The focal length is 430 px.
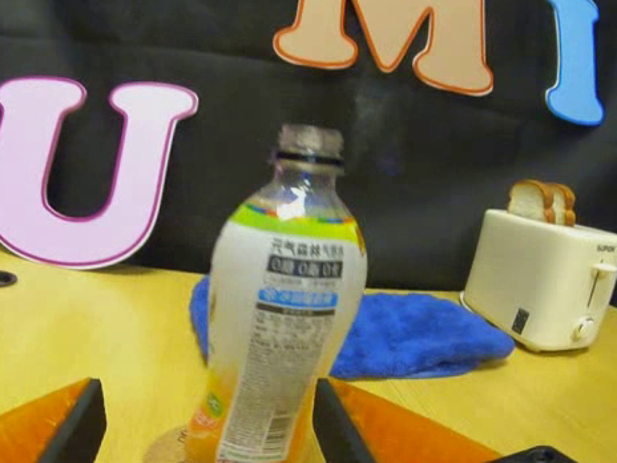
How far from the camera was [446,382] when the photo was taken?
35.7 centimetres

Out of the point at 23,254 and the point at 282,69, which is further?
the point at 282,69

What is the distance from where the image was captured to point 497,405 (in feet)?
1.06

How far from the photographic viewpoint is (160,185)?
51.5 cm

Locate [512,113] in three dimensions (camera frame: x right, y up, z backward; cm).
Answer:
(37.7, 22.4, -67.4)

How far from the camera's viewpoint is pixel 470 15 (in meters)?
0.60

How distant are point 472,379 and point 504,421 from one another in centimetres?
7.0

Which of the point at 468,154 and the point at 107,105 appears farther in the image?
the point at 468,154

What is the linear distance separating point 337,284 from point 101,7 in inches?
21.94

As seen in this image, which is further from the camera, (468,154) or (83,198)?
(468,154)

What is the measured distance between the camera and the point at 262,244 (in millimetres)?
135

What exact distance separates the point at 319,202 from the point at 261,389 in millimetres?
80

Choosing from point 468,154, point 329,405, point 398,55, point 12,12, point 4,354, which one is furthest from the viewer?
point 468,154

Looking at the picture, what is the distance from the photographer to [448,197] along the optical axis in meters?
0.68

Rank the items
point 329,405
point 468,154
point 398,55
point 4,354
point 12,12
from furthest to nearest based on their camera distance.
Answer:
point 468,154 → point 398,55 → point 12,12 → point 4,354 → point 329,405

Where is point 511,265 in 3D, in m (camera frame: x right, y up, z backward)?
(0.255, -0.050, -0.487)

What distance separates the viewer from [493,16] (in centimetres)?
61.2

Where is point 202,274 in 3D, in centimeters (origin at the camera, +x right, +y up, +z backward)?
(-15.2, -7.3, -60.4)

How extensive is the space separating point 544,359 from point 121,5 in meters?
0.74

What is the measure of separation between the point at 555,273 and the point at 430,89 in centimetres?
37.1

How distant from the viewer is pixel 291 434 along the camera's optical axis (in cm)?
16.4

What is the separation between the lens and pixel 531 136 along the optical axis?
0.70 meters

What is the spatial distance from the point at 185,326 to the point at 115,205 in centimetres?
21.5
